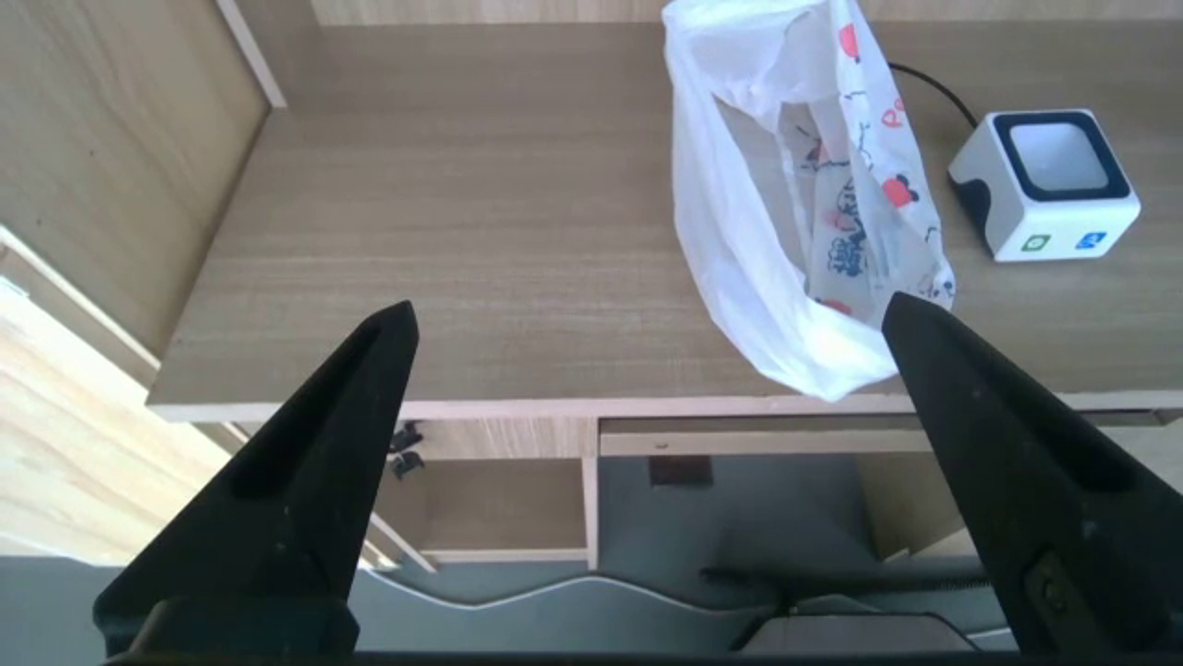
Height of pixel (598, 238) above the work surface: 0 millimeters.
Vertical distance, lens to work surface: 382 millimeters.
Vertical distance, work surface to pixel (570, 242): 0 millimeters.
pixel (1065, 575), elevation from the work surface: 301 millimeters.
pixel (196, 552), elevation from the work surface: 307 millimeters.
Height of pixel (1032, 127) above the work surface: 67 millimeters.
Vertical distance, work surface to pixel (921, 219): 61 millimeters.
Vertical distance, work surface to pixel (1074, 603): 301 millimeters.
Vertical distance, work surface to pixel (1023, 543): 295 millimeters.
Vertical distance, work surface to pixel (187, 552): 307 millimeters.
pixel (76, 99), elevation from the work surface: 137 millimeters.
